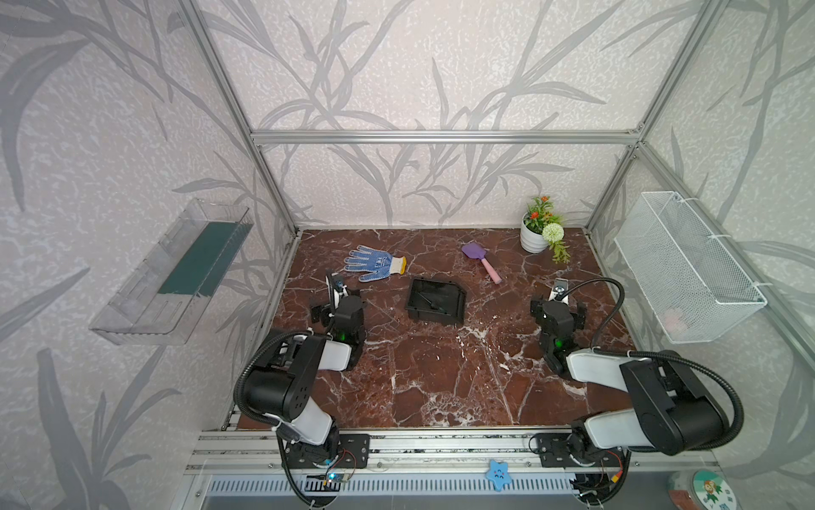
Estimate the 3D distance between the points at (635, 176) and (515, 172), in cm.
38.1
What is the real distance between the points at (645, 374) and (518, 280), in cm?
62.4
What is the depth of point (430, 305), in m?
1.00
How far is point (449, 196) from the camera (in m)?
1.17
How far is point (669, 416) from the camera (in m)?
0.44
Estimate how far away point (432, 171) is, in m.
1.09
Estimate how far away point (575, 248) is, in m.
1.18
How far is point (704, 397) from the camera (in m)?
0.45
